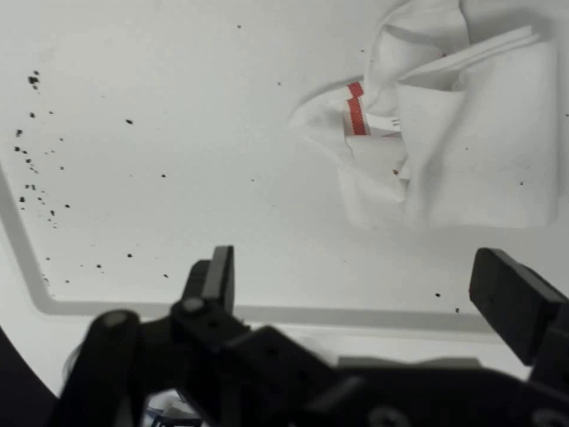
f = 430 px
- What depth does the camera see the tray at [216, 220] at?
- 46.9 cm
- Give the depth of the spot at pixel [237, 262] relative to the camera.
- 48.5 cm
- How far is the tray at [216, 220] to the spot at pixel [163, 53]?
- 17.4 cm
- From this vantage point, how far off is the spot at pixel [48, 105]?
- 45.0 cm
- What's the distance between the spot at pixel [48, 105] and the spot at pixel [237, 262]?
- 26.1 cm
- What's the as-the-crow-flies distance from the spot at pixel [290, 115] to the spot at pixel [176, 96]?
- 11.2 cm
